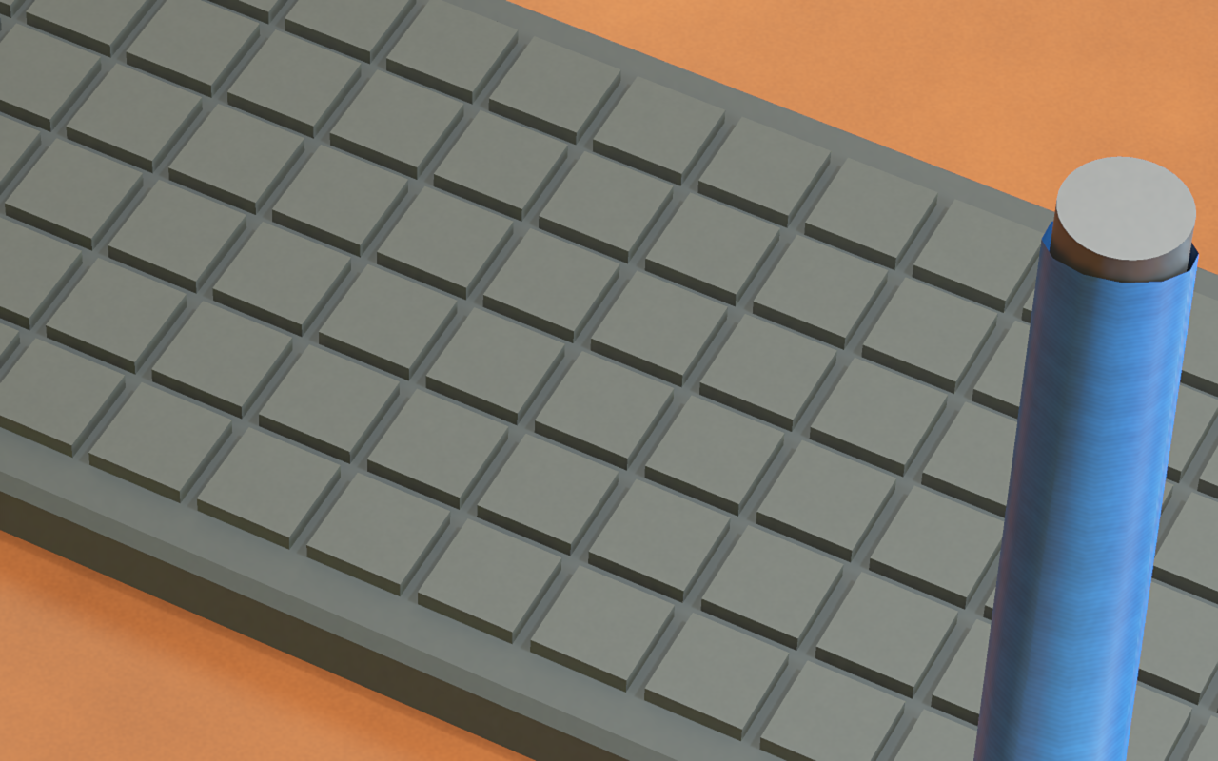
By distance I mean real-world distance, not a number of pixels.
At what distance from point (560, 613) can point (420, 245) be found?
0.251 ft

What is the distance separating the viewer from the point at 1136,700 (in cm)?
75.5

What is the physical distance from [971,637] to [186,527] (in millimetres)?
120

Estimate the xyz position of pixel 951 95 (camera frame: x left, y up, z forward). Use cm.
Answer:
(-5.7, 4.8, 85.7)

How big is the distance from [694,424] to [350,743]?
73mm

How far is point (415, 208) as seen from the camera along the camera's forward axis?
0.814 meters

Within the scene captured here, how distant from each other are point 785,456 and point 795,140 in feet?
0.210

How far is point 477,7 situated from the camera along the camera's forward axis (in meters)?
0.848

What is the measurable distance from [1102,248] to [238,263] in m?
0.376

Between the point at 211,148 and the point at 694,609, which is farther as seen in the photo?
the point at 211,148

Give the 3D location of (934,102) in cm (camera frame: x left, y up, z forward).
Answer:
(-5.5, 4.7, 85.6)

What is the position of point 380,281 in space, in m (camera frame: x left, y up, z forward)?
(0.036, 0.016, 0.804)

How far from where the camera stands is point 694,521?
77.5cm

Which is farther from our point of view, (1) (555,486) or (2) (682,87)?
(2) (682,87)

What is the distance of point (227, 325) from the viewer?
0.797m

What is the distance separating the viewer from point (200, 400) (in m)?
0.791

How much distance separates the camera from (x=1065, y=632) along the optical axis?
1.507 ft

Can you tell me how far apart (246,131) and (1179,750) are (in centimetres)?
18.5

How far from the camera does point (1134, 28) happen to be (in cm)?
86.9

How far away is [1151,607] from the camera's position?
0.766 metres
